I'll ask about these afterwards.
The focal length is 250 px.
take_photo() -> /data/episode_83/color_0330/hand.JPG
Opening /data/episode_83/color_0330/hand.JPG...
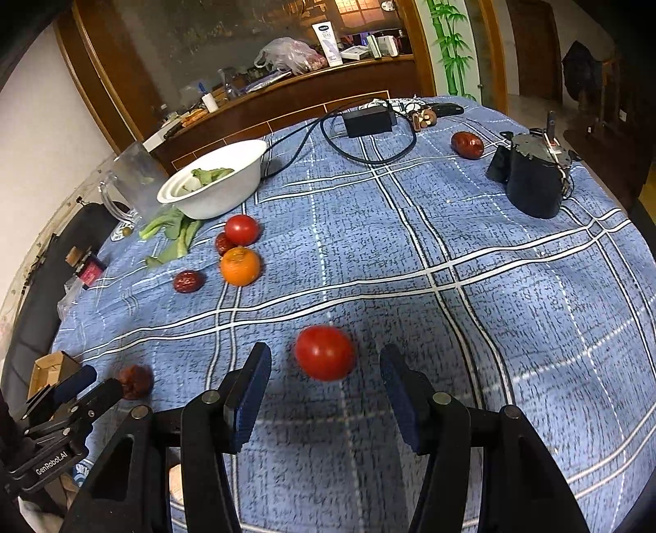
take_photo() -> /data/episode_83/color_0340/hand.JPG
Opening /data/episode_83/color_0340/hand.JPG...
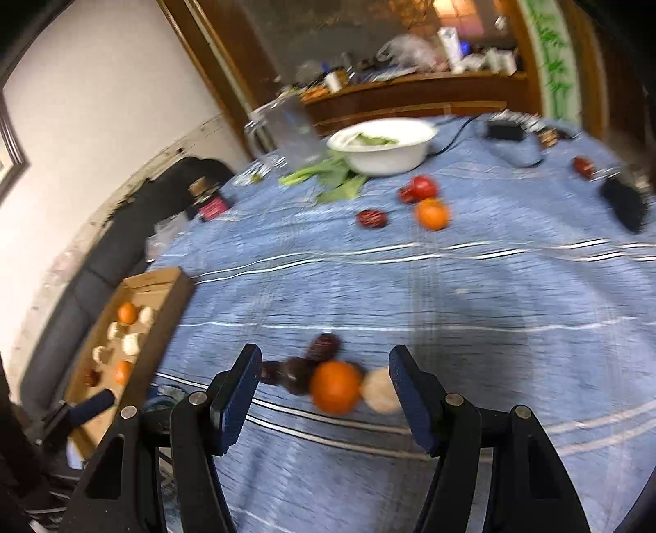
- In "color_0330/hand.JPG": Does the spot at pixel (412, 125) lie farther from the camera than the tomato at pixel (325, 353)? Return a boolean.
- true
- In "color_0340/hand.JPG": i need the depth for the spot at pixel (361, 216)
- about 25.5 cm
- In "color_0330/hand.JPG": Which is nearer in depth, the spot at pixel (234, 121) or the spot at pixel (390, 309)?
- the spot at pixel (390, 309)
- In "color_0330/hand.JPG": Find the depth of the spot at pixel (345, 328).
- about 14.9 cm
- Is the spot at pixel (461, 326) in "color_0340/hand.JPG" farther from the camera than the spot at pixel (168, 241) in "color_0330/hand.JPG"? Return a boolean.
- false
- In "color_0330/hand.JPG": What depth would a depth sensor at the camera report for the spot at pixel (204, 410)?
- about 6.7 cm
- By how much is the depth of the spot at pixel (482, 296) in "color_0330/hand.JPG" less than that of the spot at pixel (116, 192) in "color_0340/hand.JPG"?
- 82.5 cm
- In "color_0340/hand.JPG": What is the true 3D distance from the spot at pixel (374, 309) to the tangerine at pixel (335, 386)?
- about 7.4 cm
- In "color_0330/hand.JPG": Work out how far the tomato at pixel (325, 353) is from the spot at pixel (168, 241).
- about 30.1 cm
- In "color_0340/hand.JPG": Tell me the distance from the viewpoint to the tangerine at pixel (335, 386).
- about 13.7 cm
